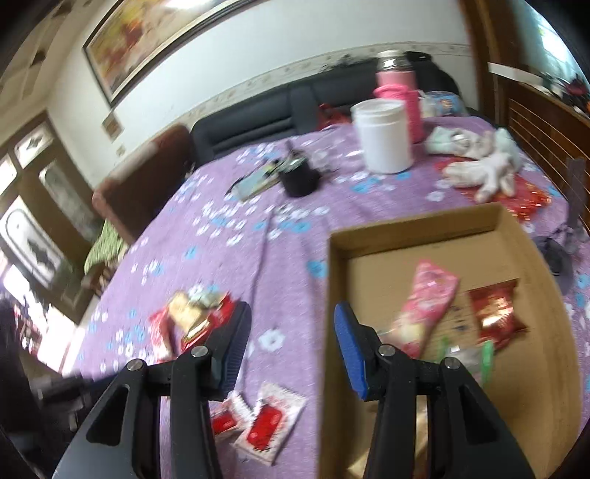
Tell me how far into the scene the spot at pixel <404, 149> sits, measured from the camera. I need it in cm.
about 29.1 cm
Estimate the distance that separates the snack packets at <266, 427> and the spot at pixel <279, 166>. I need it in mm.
about 337 mm
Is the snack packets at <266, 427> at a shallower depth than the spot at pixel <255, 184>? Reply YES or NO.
YES
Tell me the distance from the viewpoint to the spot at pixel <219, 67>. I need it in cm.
about 120.7 cm
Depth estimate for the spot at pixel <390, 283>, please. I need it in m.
about 0.203 m
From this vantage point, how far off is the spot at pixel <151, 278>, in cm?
about 36.0 cm
